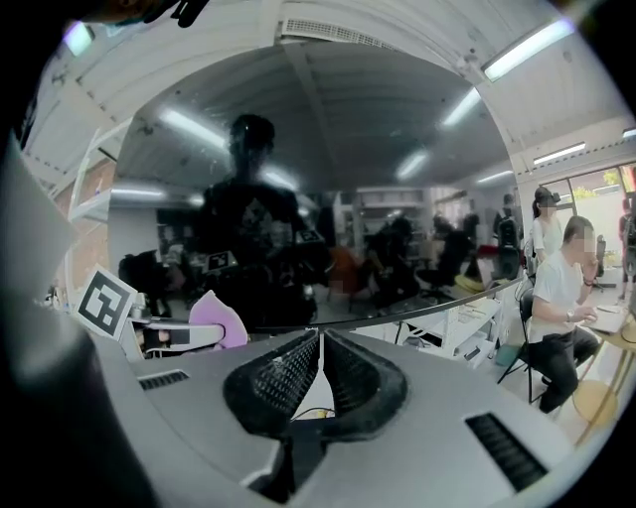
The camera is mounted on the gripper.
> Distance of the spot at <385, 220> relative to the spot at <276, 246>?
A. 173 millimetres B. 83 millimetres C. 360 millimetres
A.
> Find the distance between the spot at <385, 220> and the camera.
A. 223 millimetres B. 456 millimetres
A.
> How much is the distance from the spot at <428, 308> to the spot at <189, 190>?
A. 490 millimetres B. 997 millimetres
A.
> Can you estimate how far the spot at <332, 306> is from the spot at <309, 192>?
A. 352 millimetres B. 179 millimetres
B.
